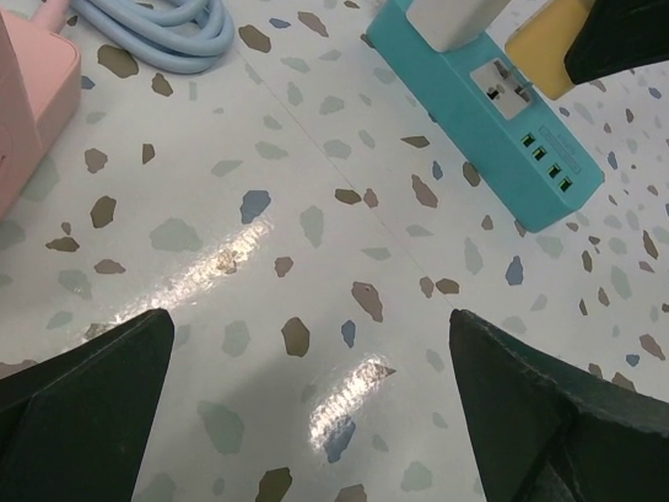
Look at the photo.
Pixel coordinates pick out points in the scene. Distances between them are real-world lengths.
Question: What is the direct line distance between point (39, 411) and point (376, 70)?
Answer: Looks like 0.245 meters.

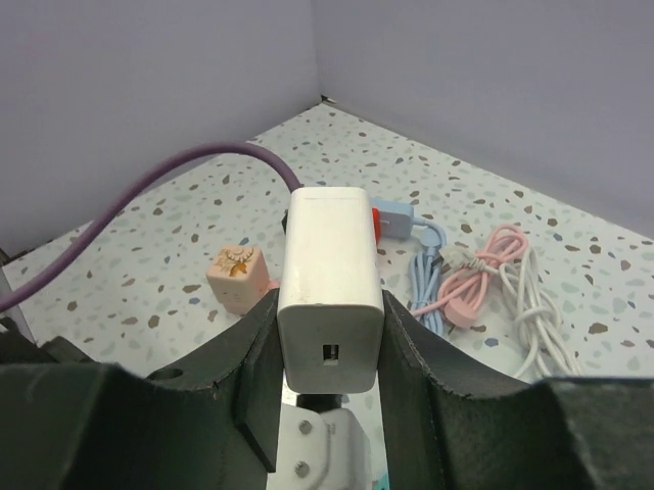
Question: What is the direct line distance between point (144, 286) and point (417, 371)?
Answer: Looks like 0.586 meters.

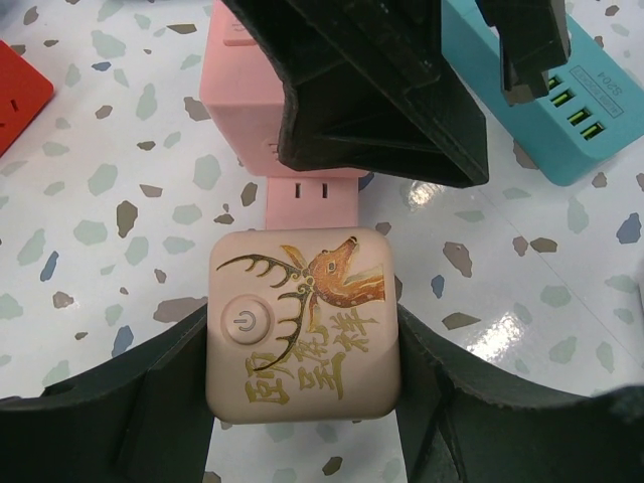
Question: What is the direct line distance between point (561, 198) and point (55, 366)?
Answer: Looks like 0.276 meters.

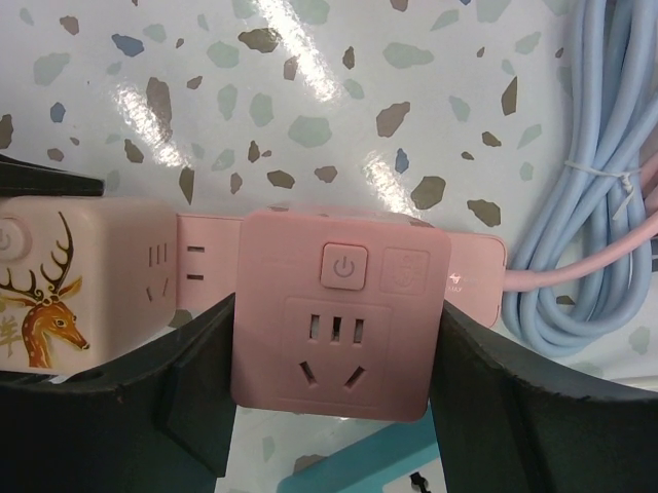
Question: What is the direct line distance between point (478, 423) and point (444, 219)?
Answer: Looks like 0.132 meters.

